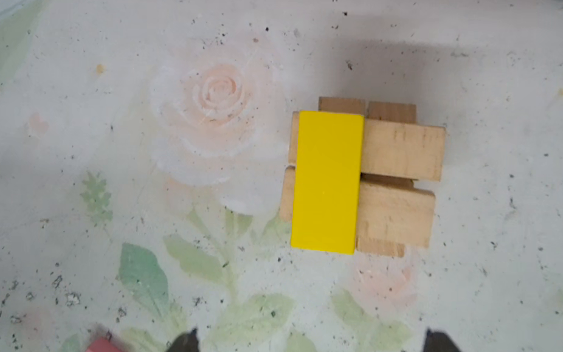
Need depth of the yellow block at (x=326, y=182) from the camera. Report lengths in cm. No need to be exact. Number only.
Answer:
19
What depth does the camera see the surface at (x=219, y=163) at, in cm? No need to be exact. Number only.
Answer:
28
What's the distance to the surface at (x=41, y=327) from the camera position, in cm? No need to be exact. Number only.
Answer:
32
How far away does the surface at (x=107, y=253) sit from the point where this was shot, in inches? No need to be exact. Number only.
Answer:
12
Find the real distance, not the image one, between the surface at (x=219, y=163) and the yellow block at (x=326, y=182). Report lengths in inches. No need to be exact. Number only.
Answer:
4
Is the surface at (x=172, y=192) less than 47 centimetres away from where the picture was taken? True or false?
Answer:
True.
